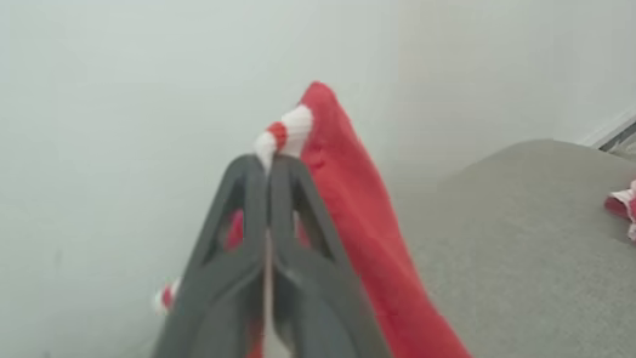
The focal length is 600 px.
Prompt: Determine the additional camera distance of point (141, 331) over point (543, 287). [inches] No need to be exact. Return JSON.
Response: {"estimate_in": 3}

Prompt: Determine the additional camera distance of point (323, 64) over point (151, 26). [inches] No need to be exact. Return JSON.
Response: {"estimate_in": 6}

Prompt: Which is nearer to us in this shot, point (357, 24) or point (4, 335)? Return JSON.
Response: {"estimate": "point (4, 335)"}

